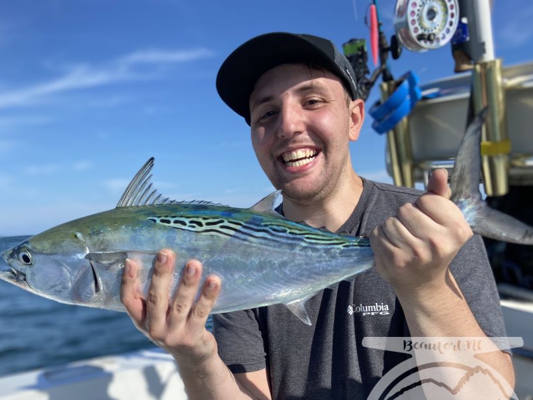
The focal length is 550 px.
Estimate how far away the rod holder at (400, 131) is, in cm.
150.1
